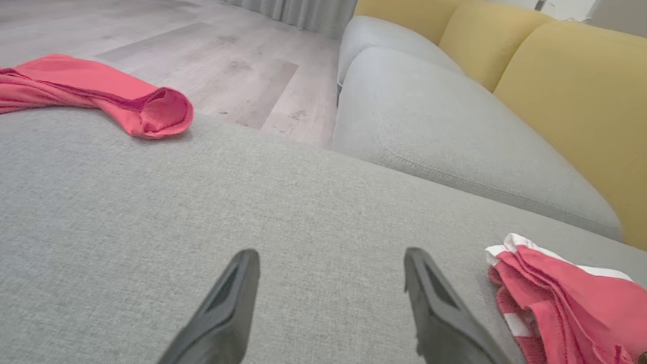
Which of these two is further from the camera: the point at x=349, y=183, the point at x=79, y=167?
the point at x=349, y=183
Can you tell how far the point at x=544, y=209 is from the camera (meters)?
approximately 0.663 m
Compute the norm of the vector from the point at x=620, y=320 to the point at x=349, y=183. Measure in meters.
approximately 0.257 m
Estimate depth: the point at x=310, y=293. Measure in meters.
approximately 0.244 m
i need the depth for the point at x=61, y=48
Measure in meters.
approximately 1.490 m
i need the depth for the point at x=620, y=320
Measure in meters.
approximately 0.243 m
